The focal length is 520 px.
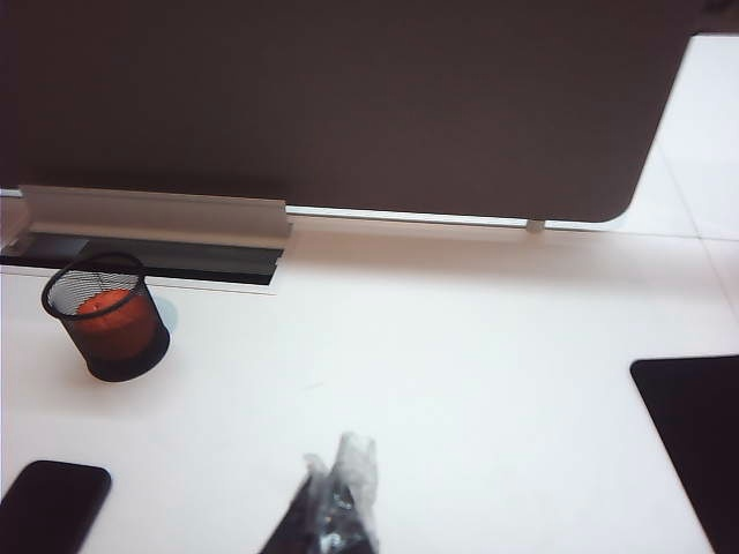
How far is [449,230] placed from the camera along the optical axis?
0.694 metres

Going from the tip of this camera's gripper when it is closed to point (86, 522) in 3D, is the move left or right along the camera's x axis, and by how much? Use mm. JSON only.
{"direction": "left", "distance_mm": 220}

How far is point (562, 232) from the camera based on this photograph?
0.680 m

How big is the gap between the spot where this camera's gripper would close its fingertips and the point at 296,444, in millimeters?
397

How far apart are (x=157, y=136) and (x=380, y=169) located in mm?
279

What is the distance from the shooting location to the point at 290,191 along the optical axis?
68.4cm

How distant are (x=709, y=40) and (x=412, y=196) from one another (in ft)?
3.078

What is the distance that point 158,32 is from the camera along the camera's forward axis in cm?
55.8

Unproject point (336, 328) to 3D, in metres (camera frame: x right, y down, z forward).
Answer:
(-0.043, 0.058, 0.573)

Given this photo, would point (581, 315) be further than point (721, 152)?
No

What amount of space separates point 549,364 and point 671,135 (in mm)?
544

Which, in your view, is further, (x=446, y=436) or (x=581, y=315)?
(x=581, y=315)

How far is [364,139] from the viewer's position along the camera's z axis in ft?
2.016

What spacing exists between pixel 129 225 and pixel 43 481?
0.377m

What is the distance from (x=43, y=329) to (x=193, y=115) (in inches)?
11.65

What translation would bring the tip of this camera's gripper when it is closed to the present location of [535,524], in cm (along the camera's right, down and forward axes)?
(13.3, 15.7, 31.5)

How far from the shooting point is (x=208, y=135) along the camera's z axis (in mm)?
641

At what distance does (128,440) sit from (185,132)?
364 mm

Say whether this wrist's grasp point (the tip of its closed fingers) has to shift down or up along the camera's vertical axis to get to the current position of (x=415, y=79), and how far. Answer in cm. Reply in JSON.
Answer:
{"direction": "up", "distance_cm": 24.4}

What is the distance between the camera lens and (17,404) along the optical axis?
514 mm

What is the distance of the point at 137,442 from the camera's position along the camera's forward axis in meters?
0.479

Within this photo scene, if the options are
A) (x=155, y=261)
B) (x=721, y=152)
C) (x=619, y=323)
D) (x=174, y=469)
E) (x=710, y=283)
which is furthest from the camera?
(x=721, y=152)

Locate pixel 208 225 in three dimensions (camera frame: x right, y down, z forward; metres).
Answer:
(-0.224, -0.066, 0.703)

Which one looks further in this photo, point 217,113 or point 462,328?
point 217,113

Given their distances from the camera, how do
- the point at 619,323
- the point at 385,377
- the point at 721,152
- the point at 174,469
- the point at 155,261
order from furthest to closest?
the point at 721,152, the point at 155,261, the point at 619,323, the point at 385,377, the point at 174,469

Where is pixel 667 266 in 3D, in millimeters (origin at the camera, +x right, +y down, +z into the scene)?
(346, -11, 625)

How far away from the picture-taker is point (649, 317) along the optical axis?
0.567 m
